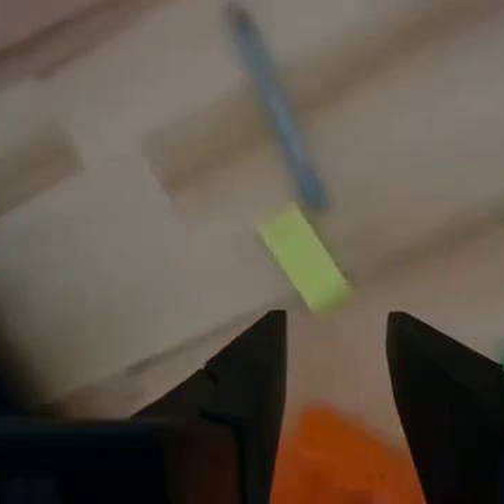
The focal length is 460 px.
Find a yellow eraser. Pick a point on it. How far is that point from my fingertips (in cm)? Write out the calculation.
Where the fingertips would meet: pixel (343, 335), depth ≈ 11.0 cm
Yellow eraser: pixel (304, 258), depth ≈ 20.0 cm
Forward = object depth − fingertip depth = 20.0 − 11.0 = 9.0 cm
Right of the fingertips ≈ -0.9 cm
Down from the fingertips ≈ -1.8 cm
Total distance = √(forward² + right² + down²) = √(9.0² + (-0.9)² + (-1.8)²) = 9.2 cm
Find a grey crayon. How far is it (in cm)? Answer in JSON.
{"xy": [276, 114], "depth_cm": 19.2}
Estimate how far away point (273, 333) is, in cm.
9.0
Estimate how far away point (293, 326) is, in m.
0.213
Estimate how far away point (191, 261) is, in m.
0.211
